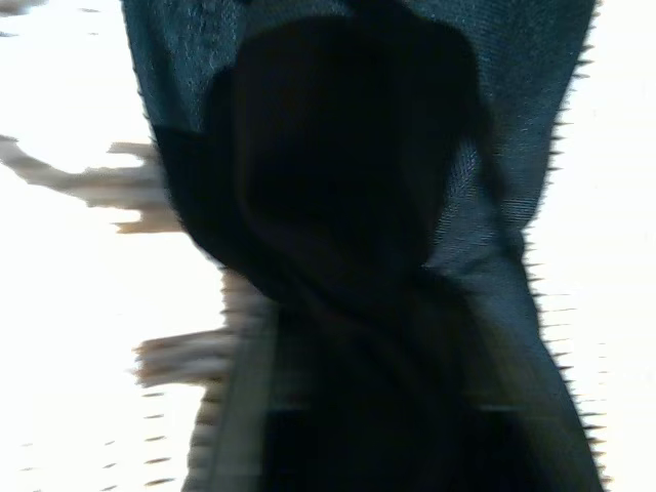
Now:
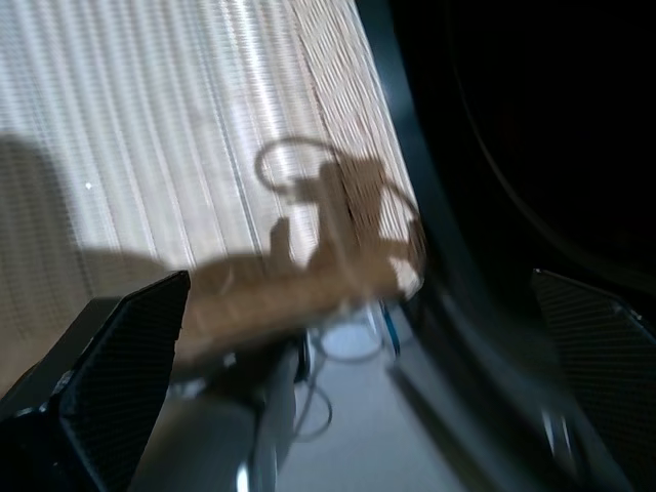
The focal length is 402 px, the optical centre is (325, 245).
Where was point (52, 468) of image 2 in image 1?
on the gripper
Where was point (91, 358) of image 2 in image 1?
on the gripper
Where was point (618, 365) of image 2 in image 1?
on the gripper
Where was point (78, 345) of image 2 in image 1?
on the gripper
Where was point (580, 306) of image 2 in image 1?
on the gripper
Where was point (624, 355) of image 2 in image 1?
on the gripper
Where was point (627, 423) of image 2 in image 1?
on the gripper
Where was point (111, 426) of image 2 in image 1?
on the gripper
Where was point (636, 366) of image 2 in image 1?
on the gripper
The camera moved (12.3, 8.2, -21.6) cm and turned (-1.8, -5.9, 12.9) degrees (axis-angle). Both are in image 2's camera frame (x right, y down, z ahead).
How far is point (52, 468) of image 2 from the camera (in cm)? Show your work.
In image 1: it moves with the camera, so can't triangulate
Estimated depth: about 6.1 cm
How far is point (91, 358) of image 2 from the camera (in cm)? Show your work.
In image 1: it moves with the camera, so can't triangulate
Estimated depth: about 6.7 cm
